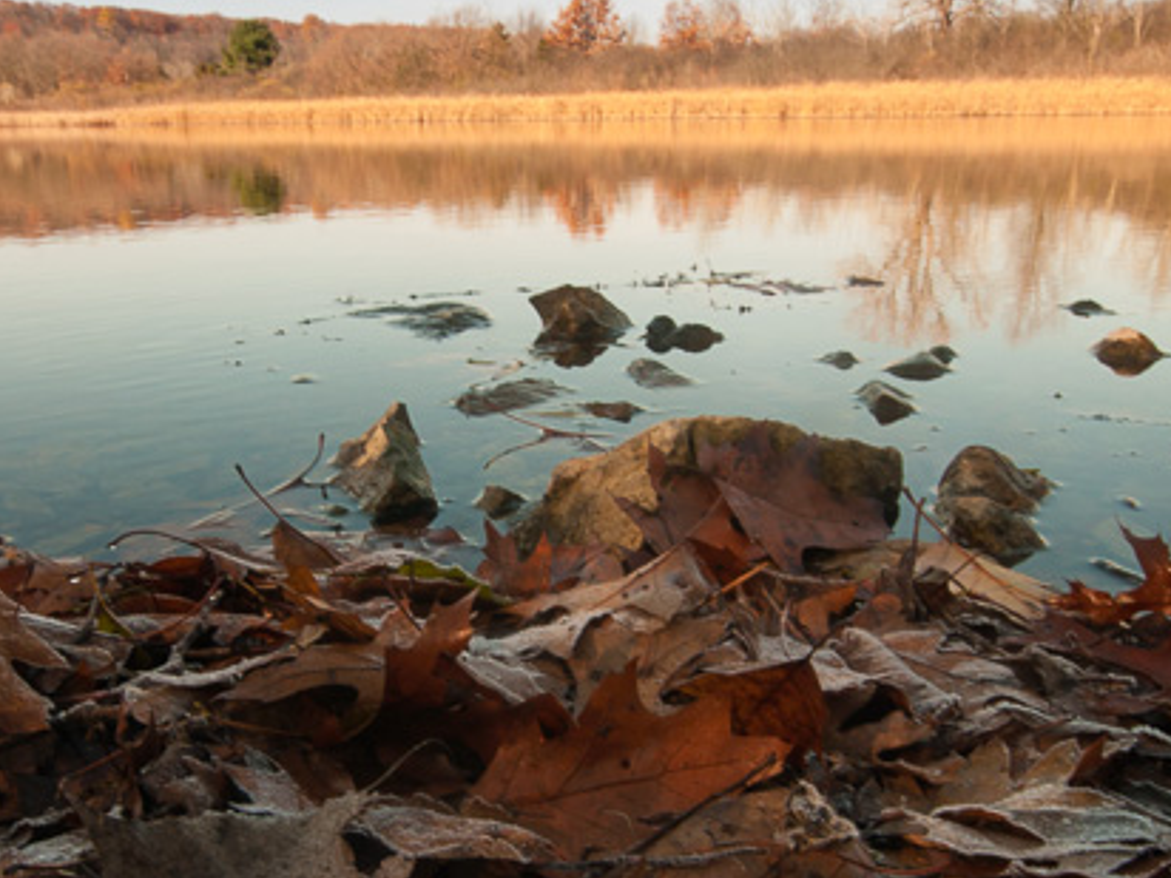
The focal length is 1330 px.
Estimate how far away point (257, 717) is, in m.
0.463
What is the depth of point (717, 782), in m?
0.397
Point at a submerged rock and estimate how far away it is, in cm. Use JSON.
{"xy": [680, 444], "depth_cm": 115.8}
